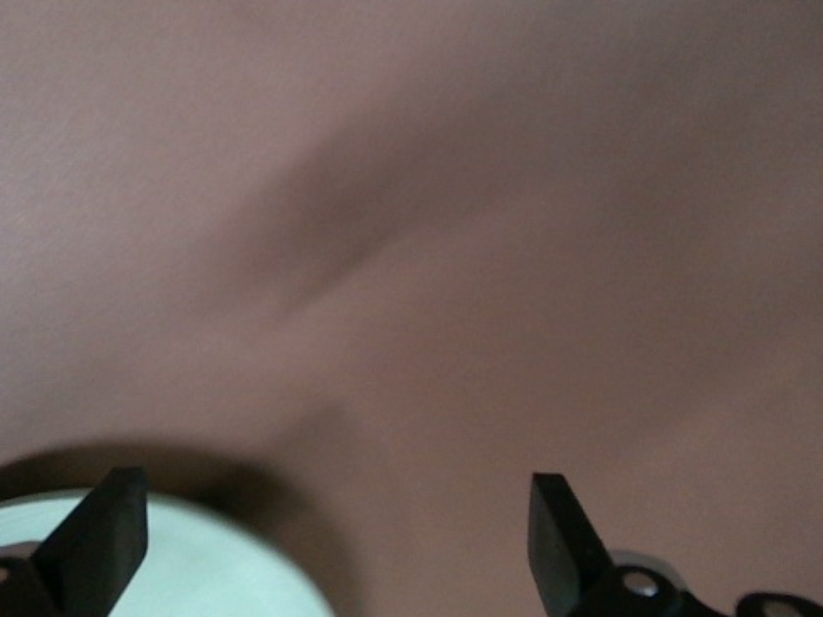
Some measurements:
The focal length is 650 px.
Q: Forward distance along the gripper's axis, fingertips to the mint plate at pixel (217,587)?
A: 9.5 centimetres
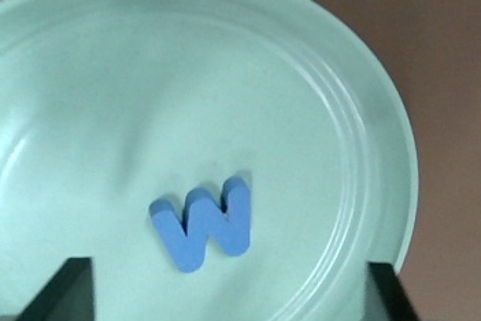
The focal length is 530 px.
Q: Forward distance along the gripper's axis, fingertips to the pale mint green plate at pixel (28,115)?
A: 1.9 centimetres
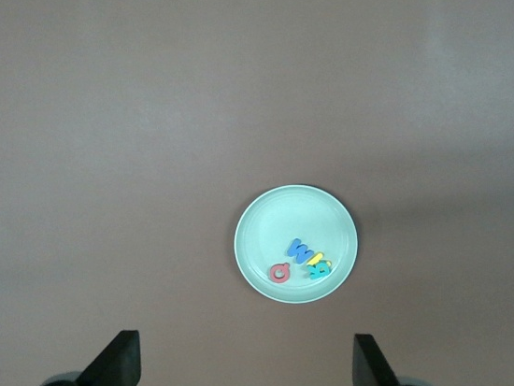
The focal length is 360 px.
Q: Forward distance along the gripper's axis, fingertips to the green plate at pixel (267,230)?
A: 44.3 centimetres
